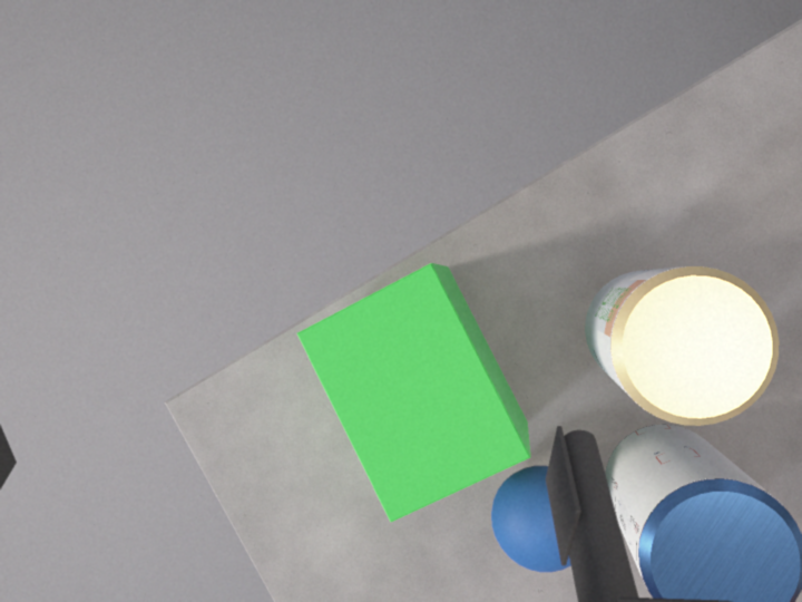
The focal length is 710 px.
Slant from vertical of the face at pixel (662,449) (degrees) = 0
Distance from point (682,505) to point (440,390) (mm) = 116
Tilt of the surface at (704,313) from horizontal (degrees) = 0
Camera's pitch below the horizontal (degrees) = 81
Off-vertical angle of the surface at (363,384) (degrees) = 90
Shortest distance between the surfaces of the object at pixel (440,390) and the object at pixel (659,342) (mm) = 51
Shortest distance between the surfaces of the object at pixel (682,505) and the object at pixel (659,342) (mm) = 22
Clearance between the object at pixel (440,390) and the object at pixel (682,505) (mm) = 50
